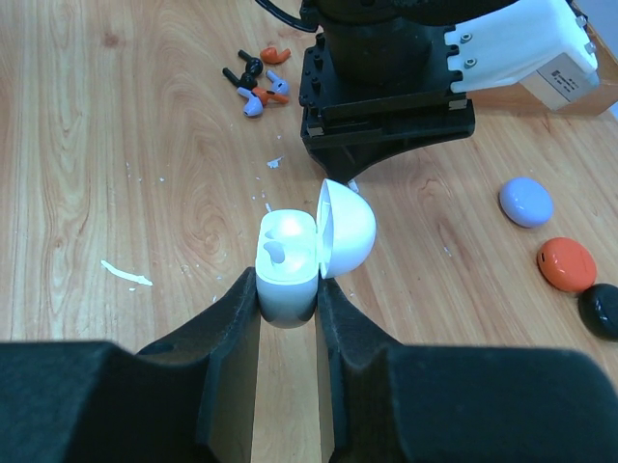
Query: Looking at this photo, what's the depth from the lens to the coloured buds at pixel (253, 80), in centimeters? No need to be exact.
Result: roughly 32 cm
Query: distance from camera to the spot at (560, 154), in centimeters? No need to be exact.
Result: roughly 42 cm
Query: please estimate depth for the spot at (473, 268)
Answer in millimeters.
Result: roughly 310 mm
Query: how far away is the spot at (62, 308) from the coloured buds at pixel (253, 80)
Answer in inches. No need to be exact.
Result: roughly 9 in
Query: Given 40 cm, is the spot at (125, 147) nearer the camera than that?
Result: yes
